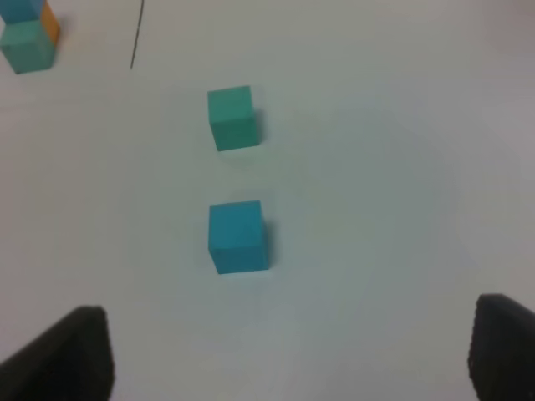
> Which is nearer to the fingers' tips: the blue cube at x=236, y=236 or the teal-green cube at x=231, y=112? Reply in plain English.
The blue cube sits closer.
